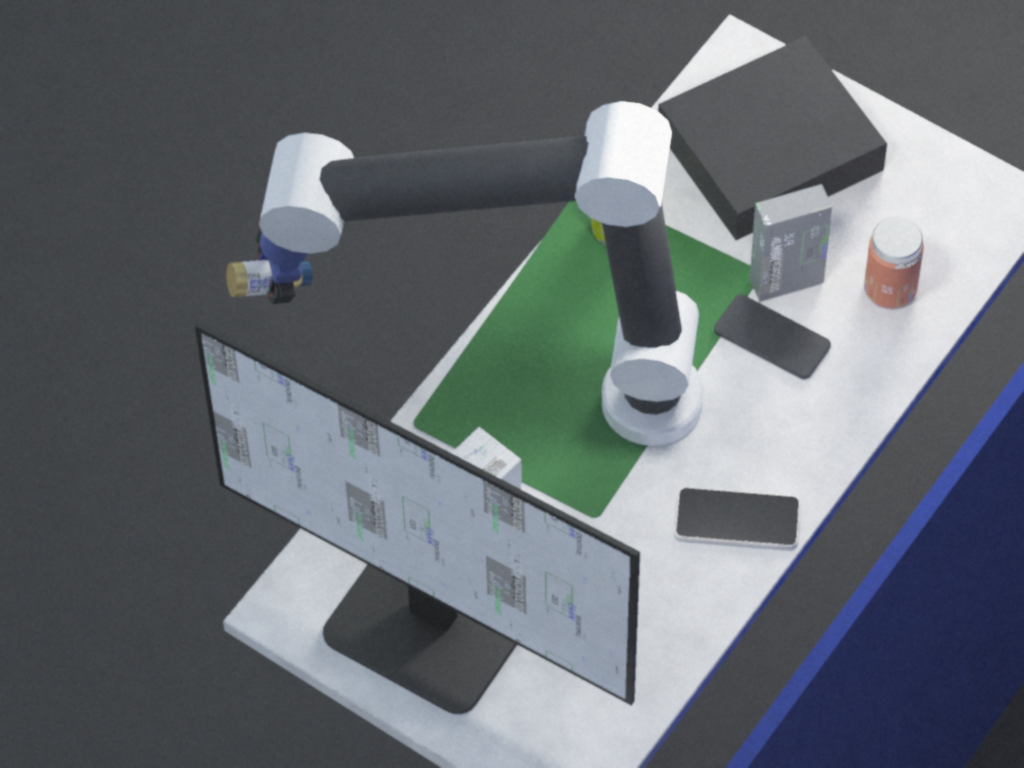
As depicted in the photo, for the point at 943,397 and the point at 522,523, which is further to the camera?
the point at 943,397

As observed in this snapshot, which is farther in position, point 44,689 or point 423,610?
point 44,689

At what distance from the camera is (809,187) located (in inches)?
188.53

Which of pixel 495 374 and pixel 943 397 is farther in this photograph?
pixel 943 397

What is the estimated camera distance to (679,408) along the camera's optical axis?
4.620 m

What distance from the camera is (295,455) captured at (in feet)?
14.123

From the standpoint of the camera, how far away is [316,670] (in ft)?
14.658

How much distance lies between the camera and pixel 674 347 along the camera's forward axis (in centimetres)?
449.3

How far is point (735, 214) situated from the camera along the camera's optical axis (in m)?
4.754

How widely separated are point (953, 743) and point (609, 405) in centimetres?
85.5

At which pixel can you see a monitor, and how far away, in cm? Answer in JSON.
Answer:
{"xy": [422, 539], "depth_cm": 428.9}

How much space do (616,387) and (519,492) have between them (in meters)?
0.603

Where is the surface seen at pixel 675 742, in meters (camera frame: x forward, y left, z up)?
(5.329, -0.242, -0.530)

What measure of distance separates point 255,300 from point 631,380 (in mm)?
1356

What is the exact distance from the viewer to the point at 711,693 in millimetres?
5371

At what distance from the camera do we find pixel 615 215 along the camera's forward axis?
4220mm

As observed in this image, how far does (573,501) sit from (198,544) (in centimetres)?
108.6

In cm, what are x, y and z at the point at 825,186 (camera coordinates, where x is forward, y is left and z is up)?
(480.9, -41.8, 26.3)
